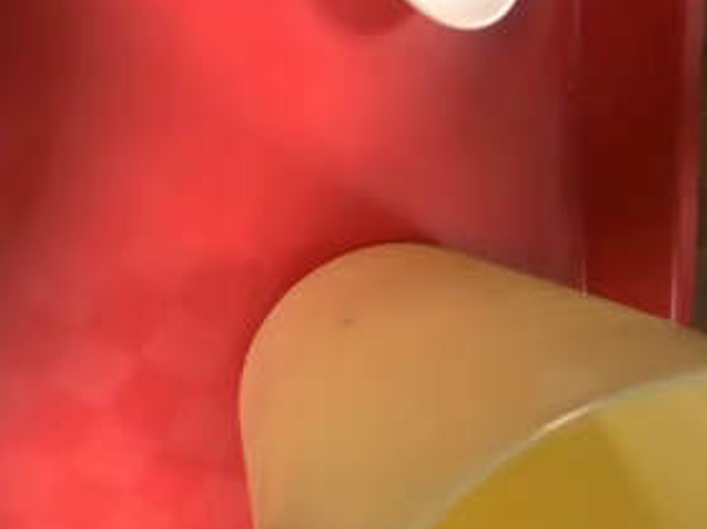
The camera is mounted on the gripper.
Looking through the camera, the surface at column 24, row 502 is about 144 millimetres away.
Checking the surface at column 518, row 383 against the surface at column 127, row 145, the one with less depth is the surface at column 518, row 383.
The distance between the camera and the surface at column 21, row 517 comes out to 145 millimetres.
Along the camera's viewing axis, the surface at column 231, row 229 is 144 millimetres out.
